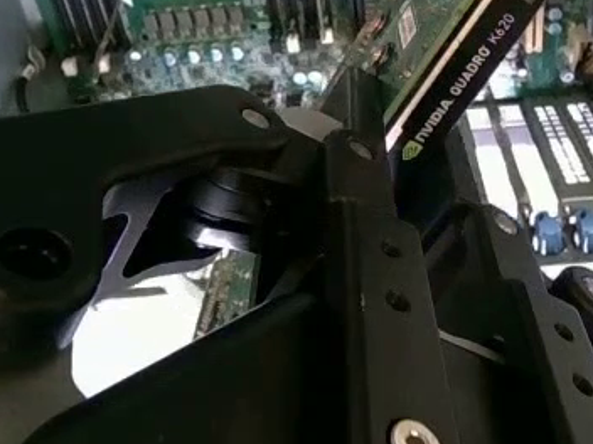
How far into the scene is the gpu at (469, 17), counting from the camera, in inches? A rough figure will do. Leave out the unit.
5
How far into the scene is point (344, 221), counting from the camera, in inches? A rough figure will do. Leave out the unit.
4
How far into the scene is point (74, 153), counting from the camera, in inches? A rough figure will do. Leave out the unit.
3
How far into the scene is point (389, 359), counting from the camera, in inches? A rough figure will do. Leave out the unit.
3
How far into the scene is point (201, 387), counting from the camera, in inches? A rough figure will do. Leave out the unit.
3
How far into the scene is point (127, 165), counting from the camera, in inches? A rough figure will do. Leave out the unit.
4
